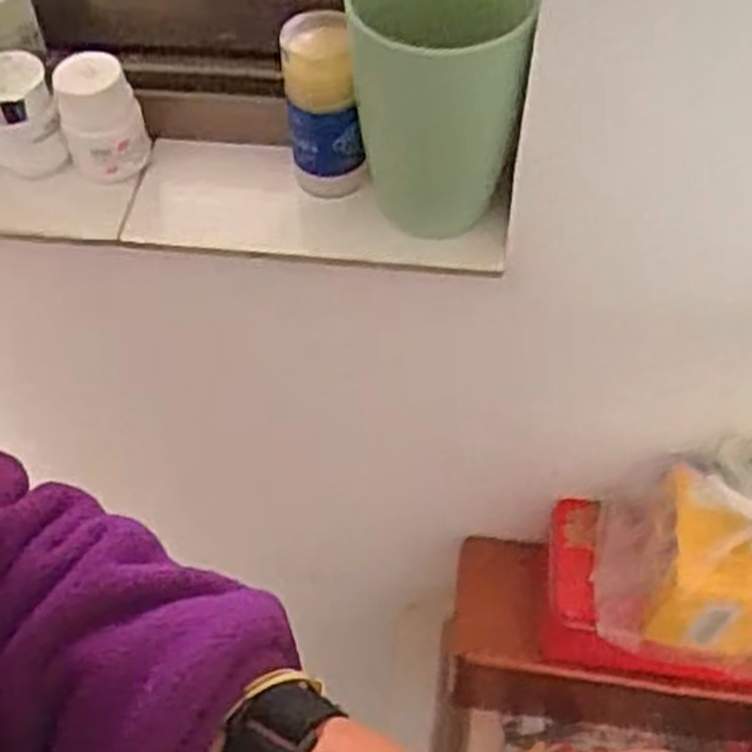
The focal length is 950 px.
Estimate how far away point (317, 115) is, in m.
0.43
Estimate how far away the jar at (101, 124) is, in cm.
46.7
